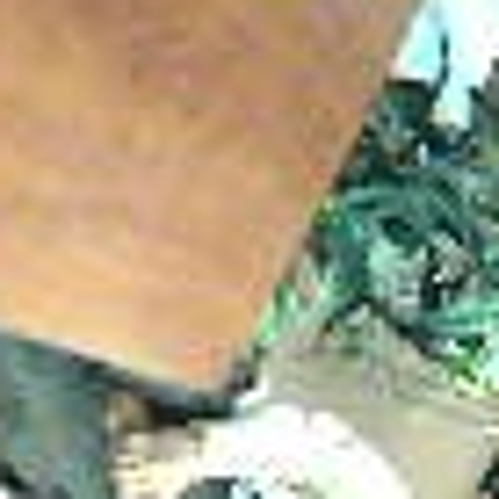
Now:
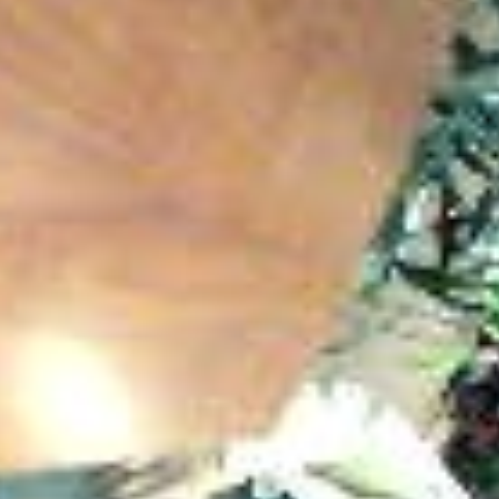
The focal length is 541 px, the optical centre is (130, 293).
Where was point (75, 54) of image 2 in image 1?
[83, 130]
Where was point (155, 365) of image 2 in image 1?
[119, 297]
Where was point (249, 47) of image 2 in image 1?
[179, 130]
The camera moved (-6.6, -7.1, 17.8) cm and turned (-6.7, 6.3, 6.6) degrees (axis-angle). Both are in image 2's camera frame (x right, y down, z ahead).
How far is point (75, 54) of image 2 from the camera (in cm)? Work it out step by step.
Match in image 1: (83, 130)
Lens distortion: too large to triangulate
Depth by eye ≈ 14.3 cm
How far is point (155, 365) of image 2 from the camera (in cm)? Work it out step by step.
Match in image 1: (119, 297)
Lens distortion: small
With the camera's turn undone = (119, 297) rotated by (6.7, -6.3, -6.6) degrees = (56, 238)
Parallax in y = 238 − 365 = -127 px
Pixels from centre = 238 − 293 = -55 px
Depth = (focal length × move down − pixels from centre × move ahead) ÷ parallax = (541 × (-7.1) − (-55) × 17.8) ÷ (-127) = (-3841.1 − (-979)) ÷ (-127) = -2862.1 ÷ (-127) = 22.5 cm
